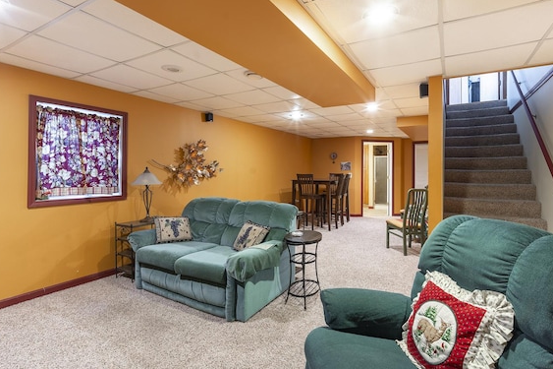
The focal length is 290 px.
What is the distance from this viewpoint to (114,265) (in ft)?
12.2

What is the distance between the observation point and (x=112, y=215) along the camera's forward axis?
370 centimetres

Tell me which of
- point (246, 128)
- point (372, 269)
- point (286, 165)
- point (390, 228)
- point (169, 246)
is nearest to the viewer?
point (169, 246)

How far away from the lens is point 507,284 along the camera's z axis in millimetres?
1157

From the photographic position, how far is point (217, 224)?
143 inches

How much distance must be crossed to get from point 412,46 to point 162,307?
3.22m

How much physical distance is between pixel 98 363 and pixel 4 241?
5.79ft

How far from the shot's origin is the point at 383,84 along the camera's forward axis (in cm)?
337

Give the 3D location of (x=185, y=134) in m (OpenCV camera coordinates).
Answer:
(-1.42, -0.79, 4.57)

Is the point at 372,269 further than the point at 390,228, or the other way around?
the point at 390,228

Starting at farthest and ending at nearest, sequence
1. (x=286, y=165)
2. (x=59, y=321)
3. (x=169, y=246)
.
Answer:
(x=286, y=165) → (x=169, y=246) → (x=59, y=321)

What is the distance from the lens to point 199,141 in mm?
4717

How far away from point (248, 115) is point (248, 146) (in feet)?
2.92

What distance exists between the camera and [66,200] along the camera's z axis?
328 cm

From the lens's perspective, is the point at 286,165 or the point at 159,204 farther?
the point at 286,165

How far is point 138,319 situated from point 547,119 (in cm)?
472

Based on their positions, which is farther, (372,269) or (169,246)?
(372,269)

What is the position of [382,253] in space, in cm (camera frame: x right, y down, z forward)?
(165, 106, 450)

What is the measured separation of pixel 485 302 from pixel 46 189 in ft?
12.7

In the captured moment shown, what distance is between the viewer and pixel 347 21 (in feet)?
6.46

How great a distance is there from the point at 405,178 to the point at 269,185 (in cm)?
395

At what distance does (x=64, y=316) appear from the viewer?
268cm

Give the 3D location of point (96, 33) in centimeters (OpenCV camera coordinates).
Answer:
(-133, -112, 217)
